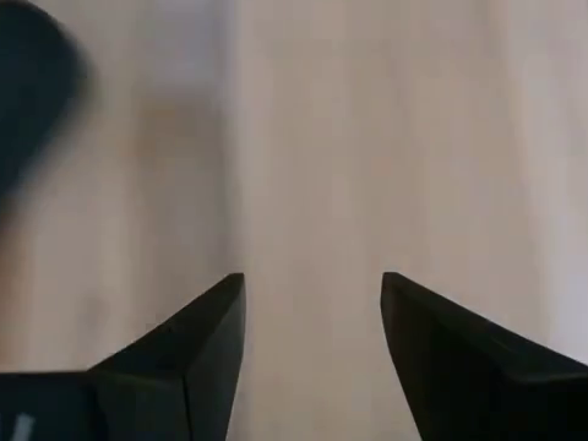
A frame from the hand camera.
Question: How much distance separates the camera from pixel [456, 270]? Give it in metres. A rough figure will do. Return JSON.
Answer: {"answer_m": 0.20}

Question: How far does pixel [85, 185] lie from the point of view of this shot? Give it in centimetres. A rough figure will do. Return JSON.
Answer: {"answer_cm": 22}

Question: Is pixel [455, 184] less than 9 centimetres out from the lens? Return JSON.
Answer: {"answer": false}

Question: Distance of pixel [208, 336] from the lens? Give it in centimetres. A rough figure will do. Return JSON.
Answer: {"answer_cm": 7}

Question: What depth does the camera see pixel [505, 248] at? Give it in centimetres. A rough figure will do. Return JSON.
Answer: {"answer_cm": 20}

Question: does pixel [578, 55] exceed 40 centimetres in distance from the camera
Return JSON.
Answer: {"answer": false}

